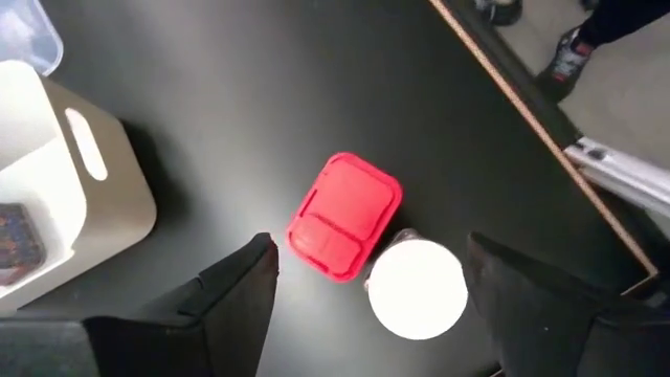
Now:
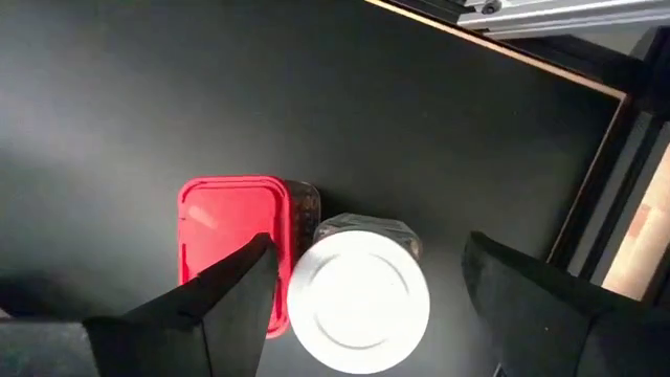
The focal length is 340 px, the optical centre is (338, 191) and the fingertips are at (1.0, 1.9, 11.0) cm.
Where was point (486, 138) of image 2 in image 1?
[535, 241]
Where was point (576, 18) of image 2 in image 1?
[657, 204]
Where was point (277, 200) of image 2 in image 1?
[392, 200]
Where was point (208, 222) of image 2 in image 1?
[341, 186]
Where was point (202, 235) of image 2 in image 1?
[332, 191]
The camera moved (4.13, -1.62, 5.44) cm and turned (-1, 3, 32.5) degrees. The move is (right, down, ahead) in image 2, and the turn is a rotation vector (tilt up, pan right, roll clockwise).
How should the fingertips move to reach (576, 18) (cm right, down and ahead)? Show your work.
Same point in image 1: (657, 204)
Lens distortion: small
Without the rotation = (657, 204) rotated by (1, -3, -32.5) degrees = (585, 36)
Parallax in y = 36 - 18 = 18 px
Pixels from centre = 36 - 191 = -155 px
Depth = (focal length · move down - pixels from centre · move ahead) / parallax = (340 · (-1.62) - (-155) · 5.44) / 18 = (-550.8 - (-843.2)) / 18 = 292.4 / 18 = 16.2 cm
Right of the camera ≈ 11.5 cm
Down from the camera ≈ -8.4 cm
Offset = (right, down, depth) - fingertips = (11.5, -8.4, 16.2) - (1.0, 1.9, 11.0) = (10.5, -10.3, 5.2) cm
Between the fingers? no
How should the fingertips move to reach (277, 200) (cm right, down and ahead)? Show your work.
Same point in image 1: (392, 200)
Lens distortion: small
Without the rotation = (392, 200) rotated by (1, -3, -32.5) degrees = (370, 169)
Parallax in x = 370 - 277 = 93 px
Pixels from centre = 370 - 338 = 32 px
Depth = (focal length · move right - pixels from centre · move ahead) / parallax = (340 · 4.13 - 32 · 5.44) / 93 = (1404.2 - 174.08) / 93 = 1230.12 / 93 = 13.2 cm
Right of the camera = (x - centre x) · depth / focal length = (277 - 338) · 13.2 / 340 = -2.4 cm
Down from the camera = (y - centre y) · depth / focal length = (200 - 191) · 13.2 / 340 = 0.3 cm
Offset = (right, down, depth) - fingertips = (-2.4, 0.3, 13.2) - (1.0, 1.9, 11.0) = (-3.4, -1.6, 2.2) cm
Between the fingers? no
